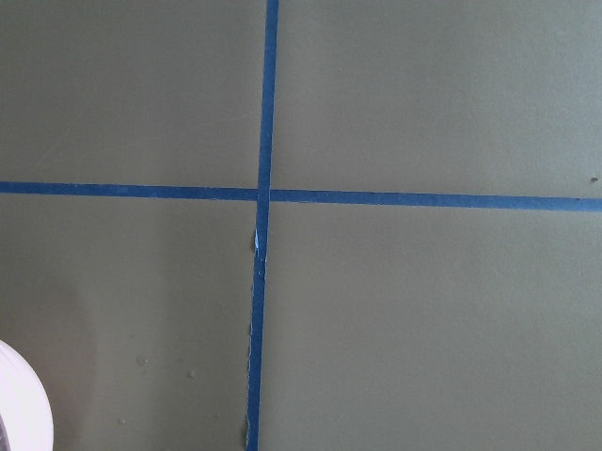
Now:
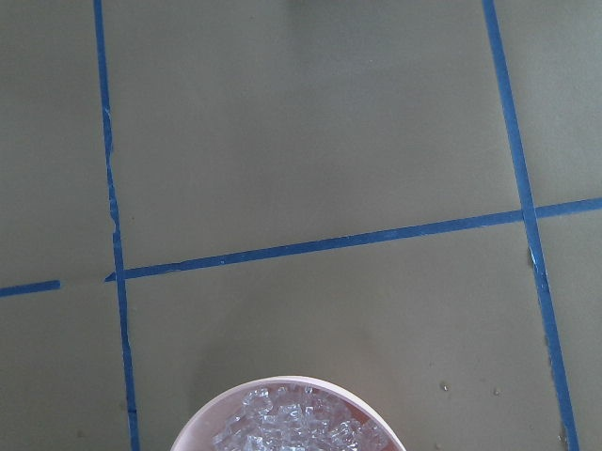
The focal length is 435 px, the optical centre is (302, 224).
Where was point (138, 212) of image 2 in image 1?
out of view
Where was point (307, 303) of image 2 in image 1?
[20, 248]
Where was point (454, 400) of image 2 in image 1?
[147, 376]
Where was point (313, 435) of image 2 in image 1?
out of view
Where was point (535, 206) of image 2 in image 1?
[271, 188]
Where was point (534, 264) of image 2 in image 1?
[257, 248]
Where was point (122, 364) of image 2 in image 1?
out of view
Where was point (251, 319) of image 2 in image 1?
out of view
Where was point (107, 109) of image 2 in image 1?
out of view
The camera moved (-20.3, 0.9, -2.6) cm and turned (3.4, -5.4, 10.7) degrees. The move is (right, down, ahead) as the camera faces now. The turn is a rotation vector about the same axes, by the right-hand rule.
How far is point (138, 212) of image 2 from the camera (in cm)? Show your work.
Same point in image 1: out of view, so can't triangulate
Estimated depth ≈ 46.0 cm
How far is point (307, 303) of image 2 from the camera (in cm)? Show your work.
Same point in image 1: (20, 248)
Lens distortion: small
Corrected for the turn = (20, 248) rotated by (-3.4, 5.4, -10.7) degrees = (84, 318)
Shift in x = 84 - 307 = -223 px
Pixels from centre = 84 - 302 = -218 px
Depth = (focal length × move right - pixels from centre × move ahead) / shift = (435 × (-20.3) - (-218) × (-2.6)) / (-223) = (-8830.5 - 566.8) / (-223) = -9397.3 / (-223) = 42.1 cm
